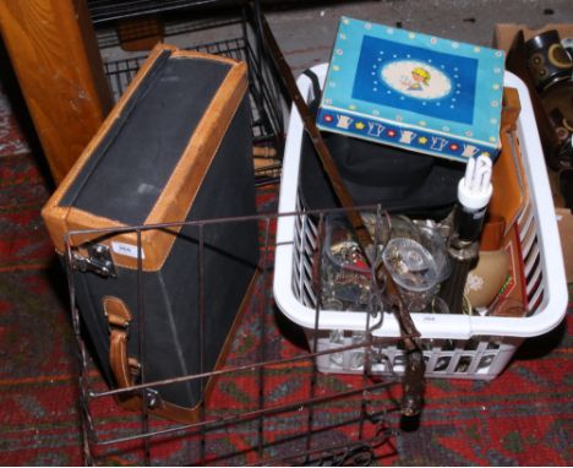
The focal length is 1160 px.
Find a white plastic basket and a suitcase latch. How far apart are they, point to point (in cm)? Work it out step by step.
White plastic basket: at (437, 331), depth ≈ 163.1 cm
Suitcase latch: at (96, 261), depth ≈ 150.3 cm
Gap across the image ≈ 46.9 cm
Depth gap = 163.1 − 150.3 = 12.8 cm
Distance = √(gap across the image² + depth gap²) = √(46.9² + 12.8²) = 48.6 cm
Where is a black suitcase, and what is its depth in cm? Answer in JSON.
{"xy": [179, 262], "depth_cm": 156.8}
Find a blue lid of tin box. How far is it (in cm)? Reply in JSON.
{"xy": [413, 91], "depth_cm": 175.7}
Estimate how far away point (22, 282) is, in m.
2.04
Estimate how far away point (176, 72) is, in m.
1.67
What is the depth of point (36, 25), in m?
1.58
